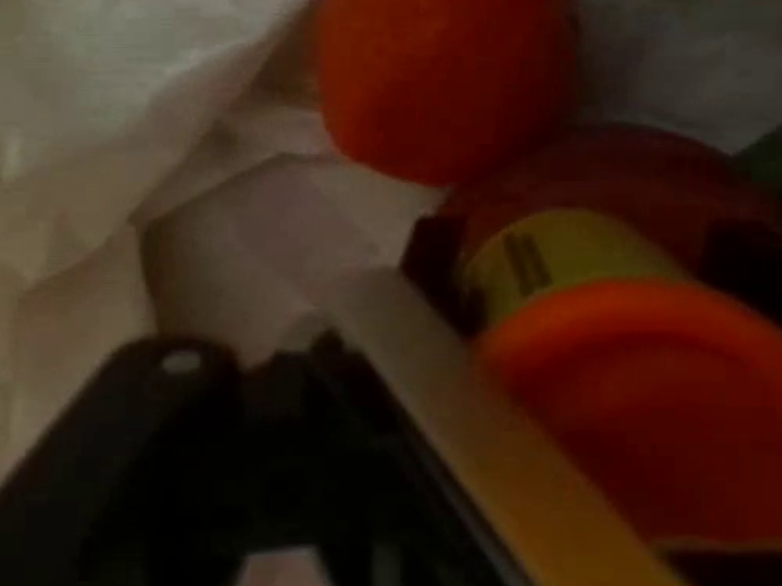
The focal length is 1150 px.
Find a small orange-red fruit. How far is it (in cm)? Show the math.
Pixel: (444, 42)
Opposite edges: (310, 46), (577, 46)
Span in pixels = 577 - 310 = 267 px
Physical span ≈ 4.6 cm
Distance from the camera = focal length × physical span / span in pixels = 1150 × 4.6 / 267 = 19.8 cm
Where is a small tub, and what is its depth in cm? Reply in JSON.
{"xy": [671, 408], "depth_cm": 10.8}
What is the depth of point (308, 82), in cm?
23.7
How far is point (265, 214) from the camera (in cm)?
25.2
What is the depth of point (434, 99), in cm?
19.1
